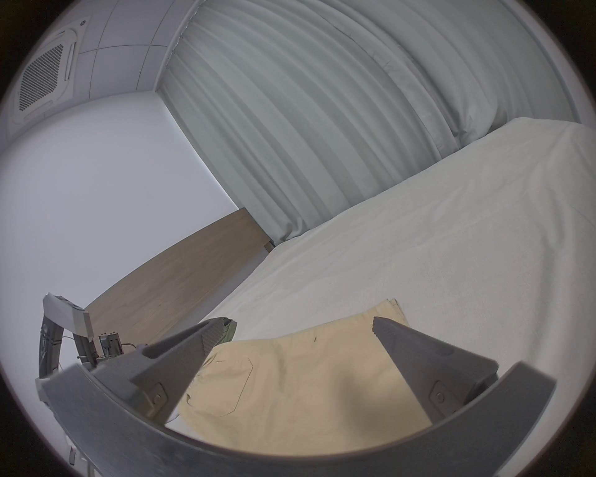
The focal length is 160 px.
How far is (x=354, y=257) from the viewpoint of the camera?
423 millimetres

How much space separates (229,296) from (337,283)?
0.756 metres

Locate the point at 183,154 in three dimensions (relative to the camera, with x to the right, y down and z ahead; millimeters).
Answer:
(-1078, -796, 1212)

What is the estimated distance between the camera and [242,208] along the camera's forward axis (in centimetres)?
139.3

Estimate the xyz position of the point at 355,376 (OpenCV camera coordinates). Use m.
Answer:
(0.068, 0.161, 0.147)

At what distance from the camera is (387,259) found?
31.9cm

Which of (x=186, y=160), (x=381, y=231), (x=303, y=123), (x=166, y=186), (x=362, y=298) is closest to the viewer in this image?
(x=362, y=298)

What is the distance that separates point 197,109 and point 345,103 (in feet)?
4.242

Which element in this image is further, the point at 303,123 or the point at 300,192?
the point at 300,192

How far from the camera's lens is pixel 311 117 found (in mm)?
815

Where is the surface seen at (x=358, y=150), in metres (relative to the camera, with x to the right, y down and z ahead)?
(0.350, -0.510, 0.827)

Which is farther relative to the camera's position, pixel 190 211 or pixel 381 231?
pixel 190 211

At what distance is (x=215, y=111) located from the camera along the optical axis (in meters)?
1.039

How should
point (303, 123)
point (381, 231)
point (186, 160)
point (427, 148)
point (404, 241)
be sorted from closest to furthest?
point (404, 241) < point (381, 231) < point (427, 148) < point (303, 123) < point (186, 160)

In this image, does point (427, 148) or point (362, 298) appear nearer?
point (362, 298)

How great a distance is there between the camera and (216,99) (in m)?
0.965

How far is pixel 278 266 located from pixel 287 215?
568 mm

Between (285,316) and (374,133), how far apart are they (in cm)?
96.0

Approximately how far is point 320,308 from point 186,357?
0.996ft

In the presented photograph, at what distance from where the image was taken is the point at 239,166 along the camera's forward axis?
1.191m

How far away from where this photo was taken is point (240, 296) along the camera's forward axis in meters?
0.758

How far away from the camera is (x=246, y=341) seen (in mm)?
315

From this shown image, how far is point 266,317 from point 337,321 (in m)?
0.255
